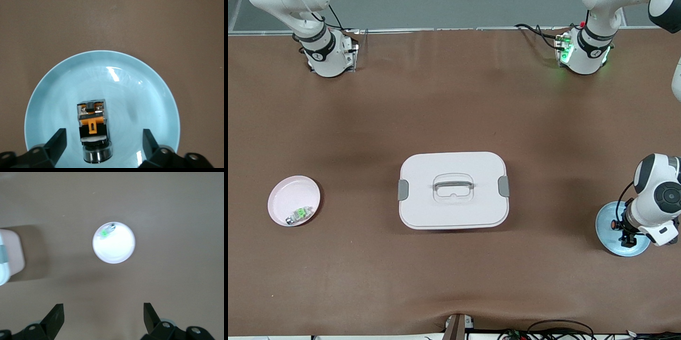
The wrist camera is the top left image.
Operator: How far forward until the jaws are level with the light blue plate @ (147, 98)? Answer in cm. Digits only.
Robot: 1.6
Operator: Tell me the end-effector-frame translation to the orange switch @ (92, 131). Answer in cm.
Robot: 1.1 left, then 1.5 up, then 1.9 back
Operator: How far must the arm move sideways so the gripper is aligned with the light blue plate @ (147, 98)? Answer in cm.
Robot: 5.5 right
